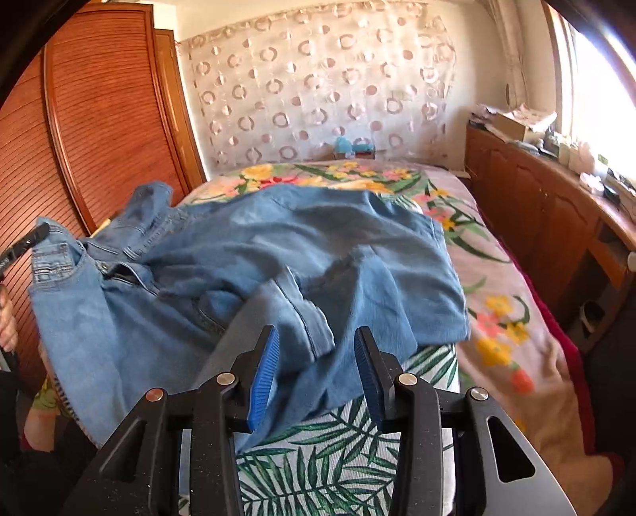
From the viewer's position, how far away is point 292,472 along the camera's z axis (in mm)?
145

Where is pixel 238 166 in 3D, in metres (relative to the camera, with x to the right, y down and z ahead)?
(-0.717, -0.950, 2.056)

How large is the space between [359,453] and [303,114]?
2.069 meters

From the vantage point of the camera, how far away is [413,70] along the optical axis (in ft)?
4.216

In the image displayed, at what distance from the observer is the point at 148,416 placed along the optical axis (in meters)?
0.052

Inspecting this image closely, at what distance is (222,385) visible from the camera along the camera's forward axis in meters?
0.070

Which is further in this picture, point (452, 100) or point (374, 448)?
point (452, 100)

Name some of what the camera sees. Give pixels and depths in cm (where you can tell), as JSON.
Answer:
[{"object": "leaf-patterned bedspread", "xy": [338, 456], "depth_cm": 15.3}, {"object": "light blue denim pants", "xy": [278, 255]}]

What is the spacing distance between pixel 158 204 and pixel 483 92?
2263 mm

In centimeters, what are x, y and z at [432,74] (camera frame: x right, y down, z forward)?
(88.3, -148.4, 127.0)

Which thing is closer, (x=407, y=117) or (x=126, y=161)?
(x=126, y=161)

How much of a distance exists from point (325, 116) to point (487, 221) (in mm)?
1443

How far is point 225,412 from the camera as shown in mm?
62

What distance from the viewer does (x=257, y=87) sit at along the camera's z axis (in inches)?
61.41

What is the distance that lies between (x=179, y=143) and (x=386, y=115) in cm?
148.3

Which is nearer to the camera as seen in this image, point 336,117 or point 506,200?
point 506,200

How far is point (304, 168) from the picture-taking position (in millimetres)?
1402

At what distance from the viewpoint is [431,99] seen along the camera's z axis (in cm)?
141.0
